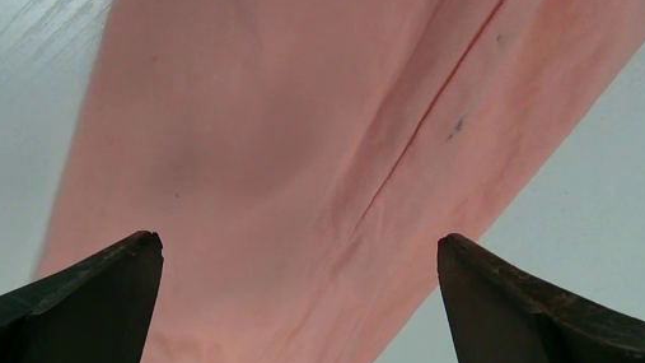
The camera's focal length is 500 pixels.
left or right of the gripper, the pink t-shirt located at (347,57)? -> Right.
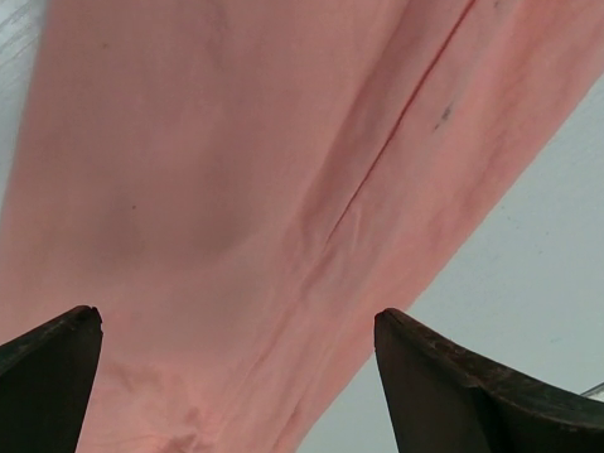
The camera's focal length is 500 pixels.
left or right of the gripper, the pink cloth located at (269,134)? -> Right.
